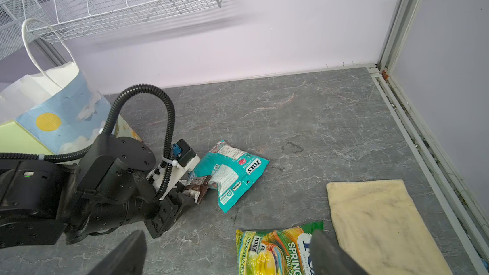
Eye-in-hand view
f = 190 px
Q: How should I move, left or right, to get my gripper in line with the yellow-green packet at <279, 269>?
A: right
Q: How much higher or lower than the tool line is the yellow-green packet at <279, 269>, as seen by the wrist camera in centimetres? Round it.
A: down: 22
